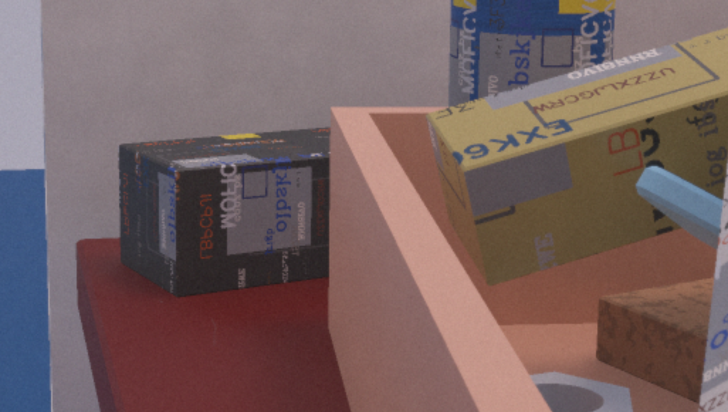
Query: What is the depth separation between the point at (727, 260) and the point at (579, 49), the farther of the two (cm)?
Result: about 30 centimeters
Query: What distance is the point at (679, 263) from the camera at (cm)?
Result: about 55 centimeters
Query: i need the depth for the point at (684, 242)
Report lengths in cm.
Result: about 55 centimeters
Query: Estimate the camera's range to the point at (422, 293). Report lengths in cm.
Result: about 32 centimeters
Query: Along the viewing direction, how far away is the point at (128, 195) (cm)?
Result: about 62 centimeters
Query: Are the camera and the point at (214, 60) separated by more than 35 centimeters?
Result: yes
Query: Distance from the point at (214, 60) to the point at (684, 242) (cm)?
Result: about 24 centimeters
Query: dist the point at (579, 49) to the point at (679, 263) (cm)?
Result: about 8 centimeters
